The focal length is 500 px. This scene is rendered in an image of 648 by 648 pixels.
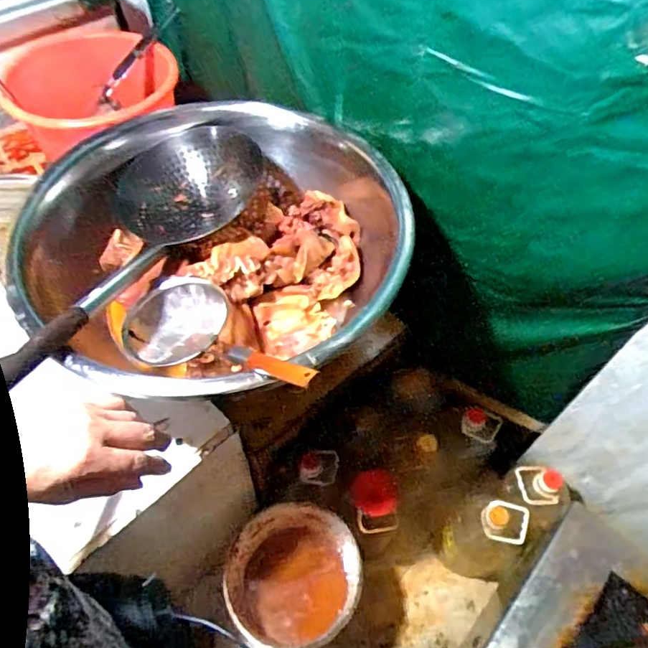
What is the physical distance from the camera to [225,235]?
3.170ft

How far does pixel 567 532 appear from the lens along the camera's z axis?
967 millimetres

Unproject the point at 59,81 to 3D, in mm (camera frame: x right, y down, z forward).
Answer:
(-676, -619, 1282)

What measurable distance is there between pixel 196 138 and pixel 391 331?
59.1 centimetres

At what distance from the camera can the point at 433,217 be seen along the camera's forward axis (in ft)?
3.250

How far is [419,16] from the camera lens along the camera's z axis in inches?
31.26

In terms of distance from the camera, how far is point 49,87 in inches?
50.39

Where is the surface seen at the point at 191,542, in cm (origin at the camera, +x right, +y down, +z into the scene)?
(-25.5, 42.1, 95.0)

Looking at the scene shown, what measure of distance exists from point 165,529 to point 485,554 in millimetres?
755

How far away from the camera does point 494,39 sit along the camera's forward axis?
744 mm

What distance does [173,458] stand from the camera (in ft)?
2.808

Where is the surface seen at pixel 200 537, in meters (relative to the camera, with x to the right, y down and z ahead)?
(-0.241, 0.415, 0.963)

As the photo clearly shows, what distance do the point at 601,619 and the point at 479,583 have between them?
1.517ft

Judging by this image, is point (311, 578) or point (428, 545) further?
point (428, 545)

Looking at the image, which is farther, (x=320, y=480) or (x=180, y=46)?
(x=180, y=46)

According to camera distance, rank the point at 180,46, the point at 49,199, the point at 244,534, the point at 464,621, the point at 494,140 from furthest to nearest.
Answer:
the point at 180,46 → the point at 464,621 → the point at 244,534 → the point at 49,199 → the point at 494,140

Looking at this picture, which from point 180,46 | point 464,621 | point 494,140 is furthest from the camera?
point 180,46

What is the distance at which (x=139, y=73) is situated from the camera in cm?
121.9

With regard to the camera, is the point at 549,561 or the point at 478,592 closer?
the point at 549,561

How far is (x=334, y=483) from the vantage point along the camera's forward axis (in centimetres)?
116.7

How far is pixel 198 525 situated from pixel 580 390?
0.864m

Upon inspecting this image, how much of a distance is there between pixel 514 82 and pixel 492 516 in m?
0.872

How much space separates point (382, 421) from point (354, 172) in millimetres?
598
